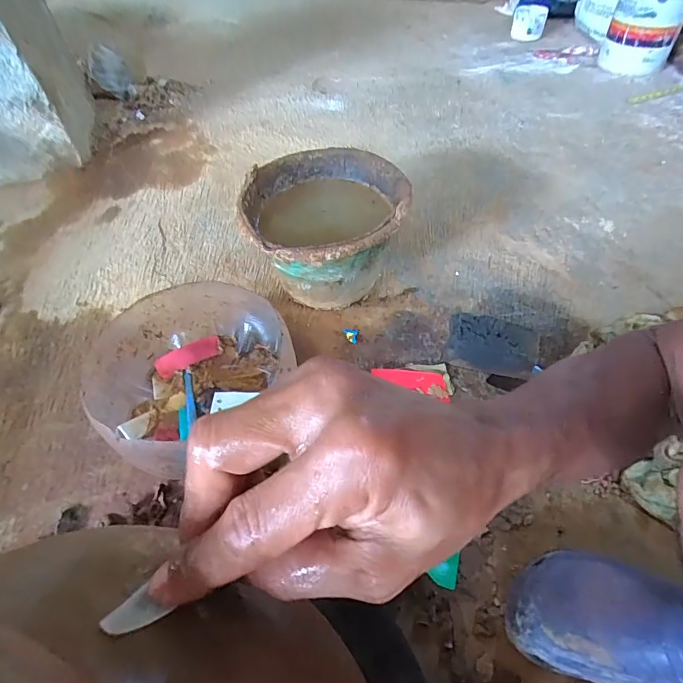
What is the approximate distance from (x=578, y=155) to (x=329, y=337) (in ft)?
2.343

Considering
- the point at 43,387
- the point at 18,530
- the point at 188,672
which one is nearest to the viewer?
the point at 188,672

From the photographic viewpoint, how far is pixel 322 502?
5.56 inches

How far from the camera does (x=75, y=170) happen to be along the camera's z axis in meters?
1.033

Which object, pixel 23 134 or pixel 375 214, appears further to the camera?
pixel 23 134

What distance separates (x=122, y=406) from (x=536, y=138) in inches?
39.14

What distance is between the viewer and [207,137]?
1.109 meters

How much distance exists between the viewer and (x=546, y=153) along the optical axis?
0.961m

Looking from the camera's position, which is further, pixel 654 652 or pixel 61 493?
pixel 61 493

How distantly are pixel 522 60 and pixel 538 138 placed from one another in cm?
44.3

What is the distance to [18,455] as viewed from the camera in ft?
1.918

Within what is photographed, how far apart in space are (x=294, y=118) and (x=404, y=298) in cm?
67.7

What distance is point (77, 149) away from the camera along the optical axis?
1.014 m

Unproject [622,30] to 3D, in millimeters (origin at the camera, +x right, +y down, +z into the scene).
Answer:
(701, -776, 1104)

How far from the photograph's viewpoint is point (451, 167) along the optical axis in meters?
0.947

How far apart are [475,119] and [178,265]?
77.3cm

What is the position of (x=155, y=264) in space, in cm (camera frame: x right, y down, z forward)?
(-34.4, -14.3, 81.7)

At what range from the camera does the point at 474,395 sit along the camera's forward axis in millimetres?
611

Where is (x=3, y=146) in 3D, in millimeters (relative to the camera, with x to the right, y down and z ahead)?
(-732, -422, 957)

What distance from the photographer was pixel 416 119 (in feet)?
3.530

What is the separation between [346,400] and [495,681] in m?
0.425

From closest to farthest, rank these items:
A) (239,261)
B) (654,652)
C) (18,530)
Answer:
(654,652)
(18,530)
(239,261)

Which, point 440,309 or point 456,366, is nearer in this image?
point 456,366
